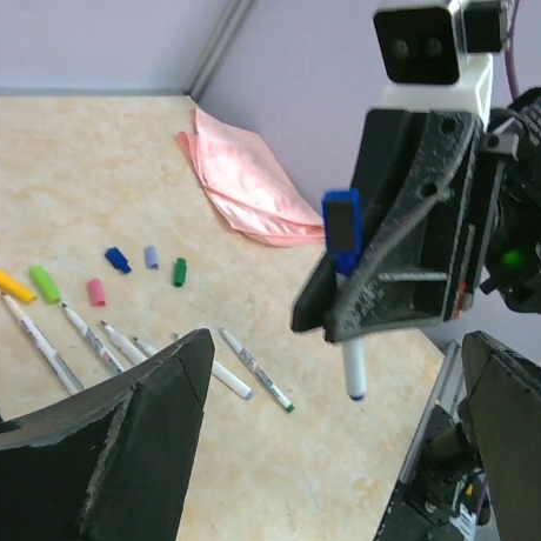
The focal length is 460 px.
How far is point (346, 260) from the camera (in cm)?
18.1
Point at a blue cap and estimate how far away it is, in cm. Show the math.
Position in the image: (114, 255)
Opposite edges: (109, 250), (128, 272)
Apparent size = √((128 − 109)² + (272 − 250)²) = 29 px
Actual size ≈ 3.3 cm
Depth = focal length × actual size / apparent size = 460 × 3.3 / 29 = 52.3 cm
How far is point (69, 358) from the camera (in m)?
0.42
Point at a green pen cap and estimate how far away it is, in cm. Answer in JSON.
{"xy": [39, 275], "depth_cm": 44.7}
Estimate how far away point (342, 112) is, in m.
0.85
